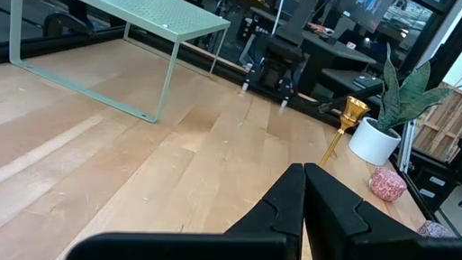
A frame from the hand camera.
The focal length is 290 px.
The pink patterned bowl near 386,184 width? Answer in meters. 0.058 m
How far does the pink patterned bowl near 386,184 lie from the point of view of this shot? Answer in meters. 0.518 m
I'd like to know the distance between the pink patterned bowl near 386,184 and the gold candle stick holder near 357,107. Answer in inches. 6.4 in
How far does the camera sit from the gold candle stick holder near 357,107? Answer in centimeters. 45.5 cm
